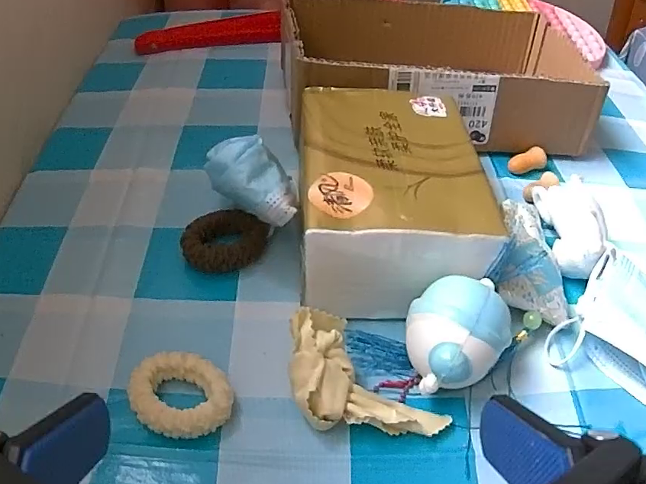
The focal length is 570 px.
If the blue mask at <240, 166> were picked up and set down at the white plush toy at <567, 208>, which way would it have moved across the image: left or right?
Right.
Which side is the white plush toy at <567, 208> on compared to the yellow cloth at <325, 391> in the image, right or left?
Right.
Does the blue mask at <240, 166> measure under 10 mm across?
No.
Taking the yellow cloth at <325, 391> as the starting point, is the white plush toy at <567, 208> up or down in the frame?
Up.
